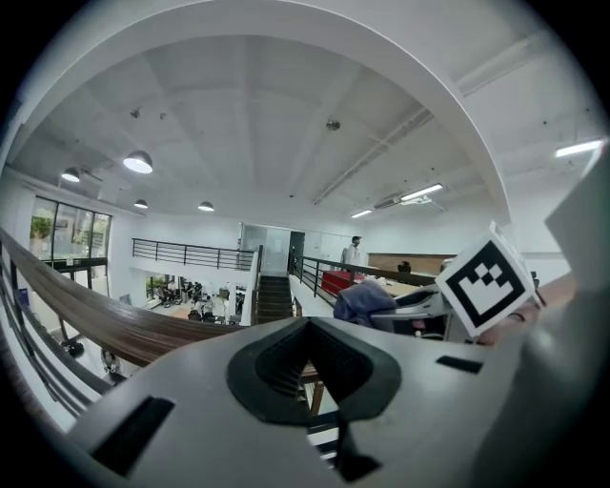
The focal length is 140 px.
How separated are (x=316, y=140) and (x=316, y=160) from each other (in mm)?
826

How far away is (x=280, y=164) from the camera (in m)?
4.20

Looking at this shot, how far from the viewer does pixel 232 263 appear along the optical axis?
616.1 centimetres

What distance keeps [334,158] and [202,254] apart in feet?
21.51

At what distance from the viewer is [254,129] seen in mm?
2694

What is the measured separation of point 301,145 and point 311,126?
696 mm

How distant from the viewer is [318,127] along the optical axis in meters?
2.60

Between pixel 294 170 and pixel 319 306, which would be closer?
pixel 319 306

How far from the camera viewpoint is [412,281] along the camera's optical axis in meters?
1.11

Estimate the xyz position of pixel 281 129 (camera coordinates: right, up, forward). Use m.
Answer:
(-0.615, 2.671, 2.729)

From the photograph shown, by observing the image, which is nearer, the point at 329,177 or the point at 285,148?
the point at 285,148

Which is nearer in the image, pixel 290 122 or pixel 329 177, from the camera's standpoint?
pixel 290 122

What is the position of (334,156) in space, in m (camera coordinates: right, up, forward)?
(0.695, 2.483, 3.591)

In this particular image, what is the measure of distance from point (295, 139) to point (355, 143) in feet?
4.68

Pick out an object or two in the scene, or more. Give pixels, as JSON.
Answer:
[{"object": "cloth", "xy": [363, 299]}]

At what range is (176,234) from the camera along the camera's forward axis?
542.6 cm

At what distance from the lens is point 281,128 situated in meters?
2.70

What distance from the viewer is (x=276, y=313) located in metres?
4.92
